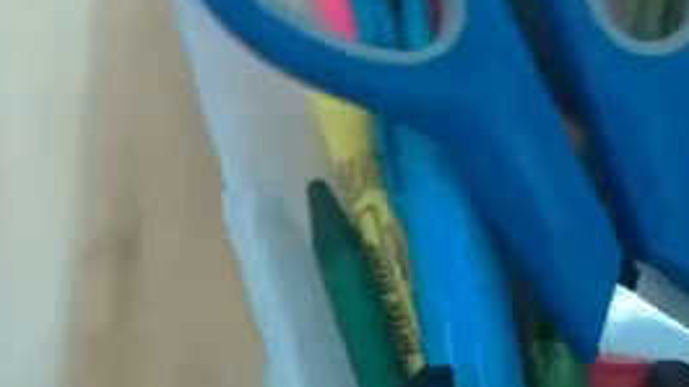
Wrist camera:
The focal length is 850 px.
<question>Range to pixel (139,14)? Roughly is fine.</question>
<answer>about 16 cm</answer>
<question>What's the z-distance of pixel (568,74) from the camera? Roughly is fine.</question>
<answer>about 10 cm</answer>
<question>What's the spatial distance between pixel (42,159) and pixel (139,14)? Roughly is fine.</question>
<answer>about 3 cm</answer>
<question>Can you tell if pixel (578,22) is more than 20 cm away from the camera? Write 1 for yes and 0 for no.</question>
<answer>0</answer>
